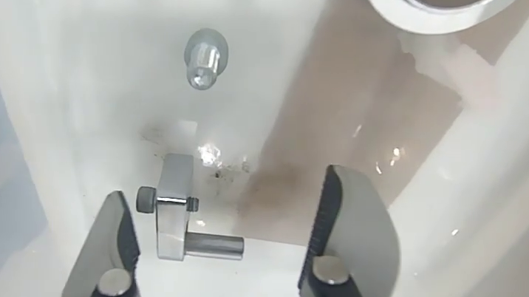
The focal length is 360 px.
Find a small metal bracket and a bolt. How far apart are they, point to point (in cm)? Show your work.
Small metal bracket: at (176, 229), depth ≈ 11.6 cm
Bolt: at (207, 60), depth ≈ 10.4 cm
Difference in the image plane ≈ 5.2 cm
Depth difference = 11.6 − 10.4 = 1.2 cm
Total distance = √(difference in the image plane² + depth difference²) = √(5.2² + 1.2²) = 5.3 cm
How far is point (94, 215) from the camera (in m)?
0.149
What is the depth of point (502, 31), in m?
0.103
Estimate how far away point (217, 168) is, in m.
0.135
